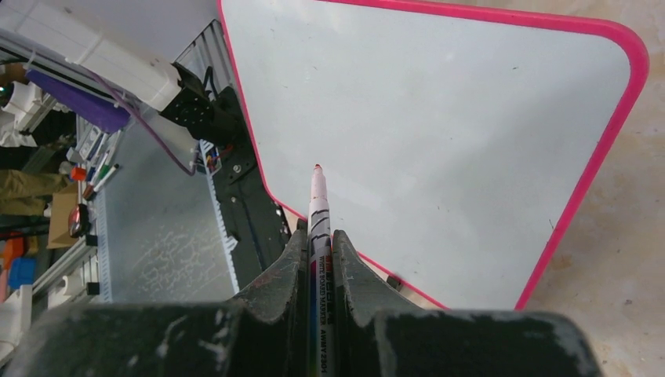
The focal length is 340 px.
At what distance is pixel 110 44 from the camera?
1.335 ft

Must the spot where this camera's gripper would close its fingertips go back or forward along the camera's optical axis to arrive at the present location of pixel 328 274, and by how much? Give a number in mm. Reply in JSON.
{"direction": "back", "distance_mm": 37}

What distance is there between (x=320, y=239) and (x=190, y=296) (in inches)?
21.22

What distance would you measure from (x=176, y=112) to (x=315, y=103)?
29.3 cm

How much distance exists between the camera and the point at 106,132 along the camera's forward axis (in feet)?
2.89

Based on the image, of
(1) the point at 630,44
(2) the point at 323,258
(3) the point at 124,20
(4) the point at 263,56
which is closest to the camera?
(2) the point at 323,258

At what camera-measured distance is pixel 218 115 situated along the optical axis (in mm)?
566

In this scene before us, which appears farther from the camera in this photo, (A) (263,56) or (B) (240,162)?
(B) (240,162)

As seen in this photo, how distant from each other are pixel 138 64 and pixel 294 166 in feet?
0.83

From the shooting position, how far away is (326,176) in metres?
0.36

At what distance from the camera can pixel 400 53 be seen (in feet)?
0.74

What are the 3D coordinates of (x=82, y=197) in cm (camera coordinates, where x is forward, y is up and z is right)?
(88.1, -1.7, -65.8)

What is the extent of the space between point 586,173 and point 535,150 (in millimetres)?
28

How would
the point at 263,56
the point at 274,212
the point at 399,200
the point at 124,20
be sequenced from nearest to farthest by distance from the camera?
the point at 399,200, the point at 263,56, the point at 274,212, the point at 124,20

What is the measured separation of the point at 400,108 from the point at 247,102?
0.22m

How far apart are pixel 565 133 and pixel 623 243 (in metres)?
0.20

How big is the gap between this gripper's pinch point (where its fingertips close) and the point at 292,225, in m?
0.36

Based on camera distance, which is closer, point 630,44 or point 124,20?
point 630,44

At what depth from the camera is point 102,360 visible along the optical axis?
31mm

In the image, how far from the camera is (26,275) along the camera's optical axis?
9.077 ft

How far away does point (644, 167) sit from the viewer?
1.007 ft

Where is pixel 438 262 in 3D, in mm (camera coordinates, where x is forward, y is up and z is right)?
(313, -66, 98)

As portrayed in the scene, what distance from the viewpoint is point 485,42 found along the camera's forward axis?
7.33 inches

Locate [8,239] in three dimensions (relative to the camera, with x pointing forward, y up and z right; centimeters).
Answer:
(288.3, -41.9, -279.0)

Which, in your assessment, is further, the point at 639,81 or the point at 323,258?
the point at 639,81

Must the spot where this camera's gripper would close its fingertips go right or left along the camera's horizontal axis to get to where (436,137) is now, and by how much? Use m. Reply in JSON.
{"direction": "right", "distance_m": 0.078}

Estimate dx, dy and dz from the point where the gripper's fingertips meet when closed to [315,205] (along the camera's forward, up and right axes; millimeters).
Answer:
(6, 14, -4)
